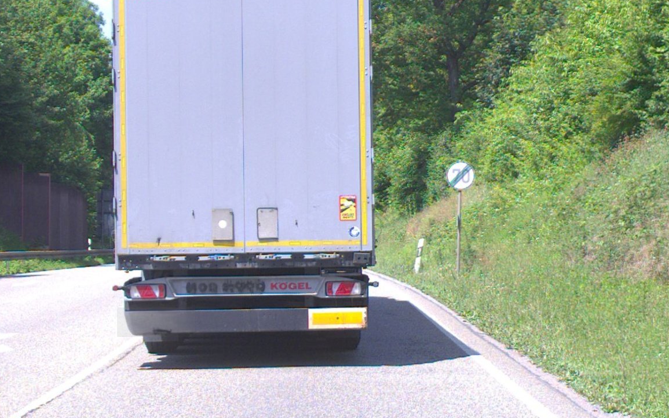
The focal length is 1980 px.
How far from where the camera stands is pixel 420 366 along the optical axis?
19.3 m

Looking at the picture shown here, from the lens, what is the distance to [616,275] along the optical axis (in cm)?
3006

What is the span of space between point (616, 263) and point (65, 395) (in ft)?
53.6

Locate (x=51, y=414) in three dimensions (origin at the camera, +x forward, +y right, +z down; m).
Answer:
(14.81, -2.11, 1.53)

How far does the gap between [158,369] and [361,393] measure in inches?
138

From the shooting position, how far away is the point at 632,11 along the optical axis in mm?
47244

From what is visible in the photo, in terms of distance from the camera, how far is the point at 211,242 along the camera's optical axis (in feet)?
61.8

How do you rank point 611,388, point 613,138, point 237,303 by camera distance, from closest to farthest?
point 611,388
point 237,303
point 613,138

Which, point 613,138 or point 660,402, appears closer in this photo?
point 660,402

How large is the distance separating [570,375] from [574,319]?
24.7 feet

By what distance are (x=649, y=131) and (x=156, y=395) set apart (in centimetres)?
2588

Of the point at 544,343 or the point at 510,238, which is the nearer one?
the point at 544,343

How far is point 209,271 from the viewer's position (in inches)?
846

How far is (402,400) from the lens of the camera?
15.7 meters

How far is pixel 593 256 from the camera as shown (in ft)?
109

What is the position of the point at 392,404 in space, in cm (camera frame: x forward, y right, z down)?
(1538, 45, 151)

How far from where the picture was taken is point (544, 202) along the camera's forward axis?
4512 centimetres

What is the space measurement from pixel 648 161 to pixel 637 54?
5381 mm

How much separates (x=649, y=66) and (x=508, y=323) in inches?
591

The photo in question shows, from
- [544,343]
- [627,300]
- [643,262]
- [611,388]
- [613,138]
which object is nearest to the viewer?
[611,388]

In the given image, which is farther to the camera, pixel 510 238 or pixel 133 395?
pixel 510 238

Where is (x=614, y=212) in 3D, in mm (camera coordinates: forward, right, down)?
(32543, 4600, 54)

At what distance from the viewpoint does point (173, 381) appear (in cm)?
1777
